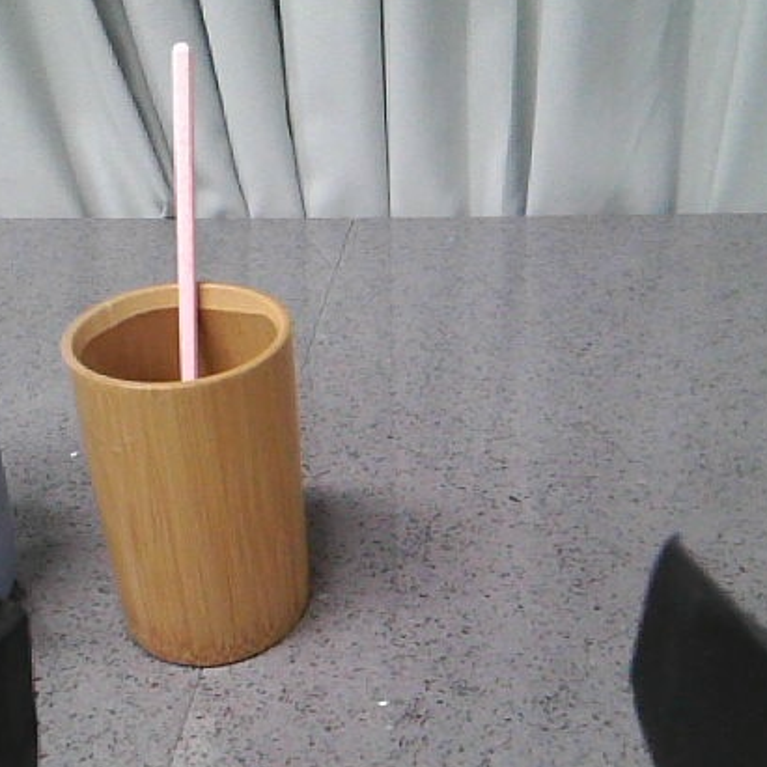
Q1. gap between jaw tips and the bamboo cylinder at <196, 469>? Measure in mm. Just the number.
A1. 197

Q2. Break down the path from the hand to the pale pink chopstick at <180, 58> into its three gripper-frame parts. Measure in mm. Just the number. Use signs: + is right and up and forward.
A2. [-52, +70, +263]

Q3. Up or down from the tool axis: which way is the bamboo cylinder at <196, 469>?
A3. down

